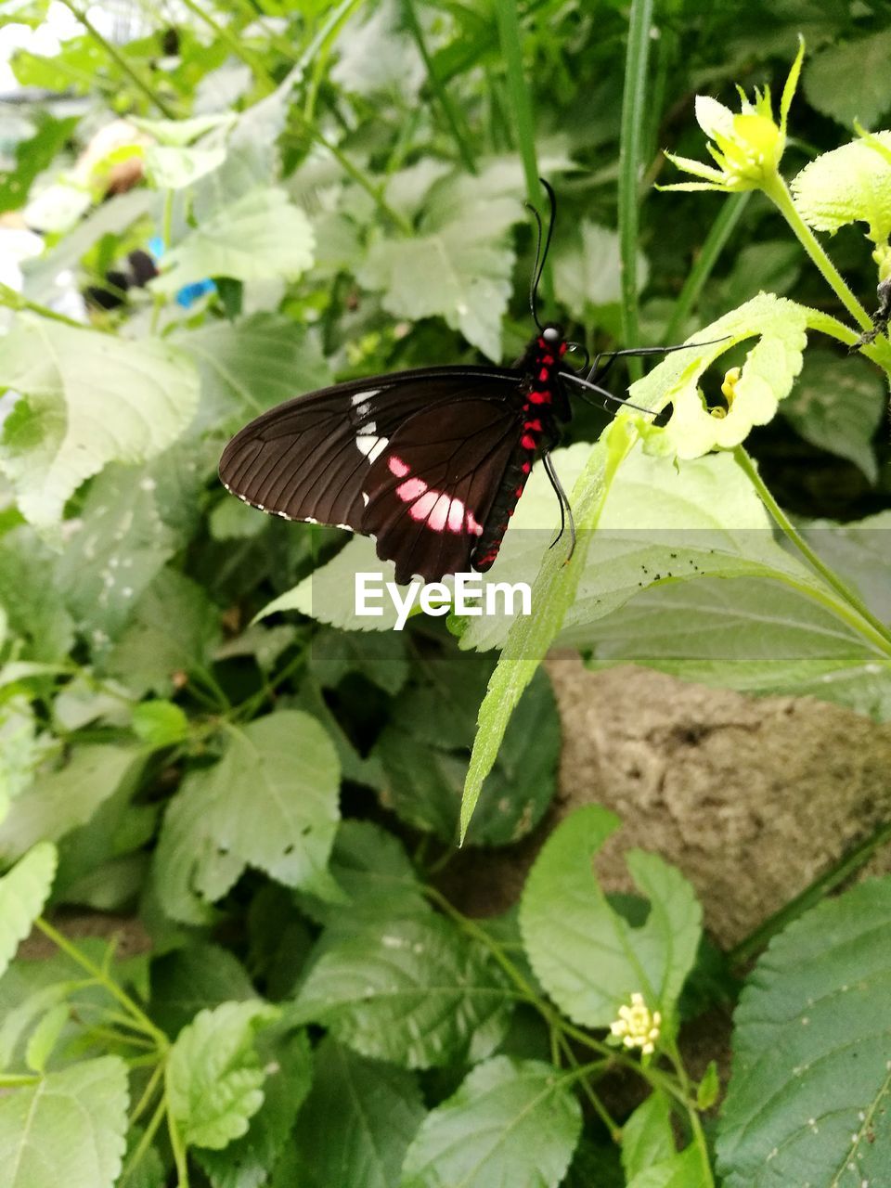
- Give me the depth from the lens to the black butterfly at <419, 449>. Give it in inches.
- 6.1 in
